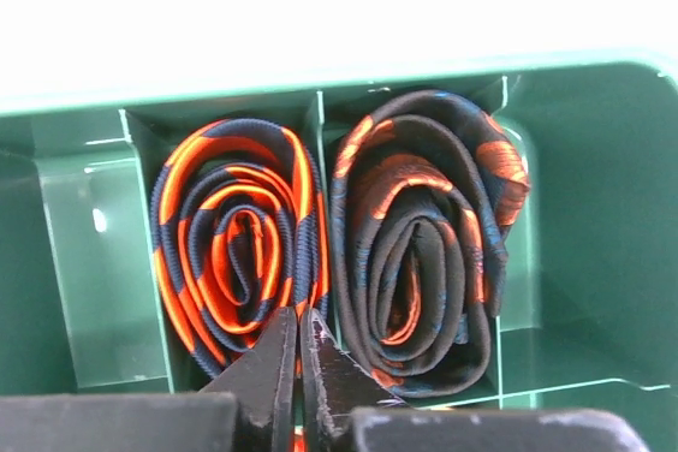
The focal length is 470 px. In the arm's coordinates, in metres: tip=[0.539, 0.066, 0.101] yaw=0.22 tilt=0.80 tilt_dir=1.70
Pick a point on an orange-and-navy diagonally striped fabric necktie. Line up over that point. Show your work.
Orange-and-navy diagonally striped fabric necktie: pixel (238, 208)
Spot straight below the gripper: (294, 307)
Error right in the image ≈ -0.020 m
Error up in the image ≈ 0.035 m
Image right, in the arm's axes = (cos(yaw), sin(yaw)) = (cos(0.22), sin(0.22)) = (0.976, 0.218)
Image up, in the arm's axes = (-sin(yaw), cos(yaw)) = (-0.218, 0.976)
Move = error right · image right + error up · image up = -0.020 · (0.976, 0.218) + 0.035 · (-0.218, 0.976) = (-0.027, 0.030) m
New position = tip + move = (0.539, 0.066) + (-0.027, 0.030) = (0.512, 0.096) m
Distance to move = √((-0.027)² + 0.030²) = 0.040 m
Lined up before moving (within 0.02 m)? 0.040 ≥ 0.02, so no
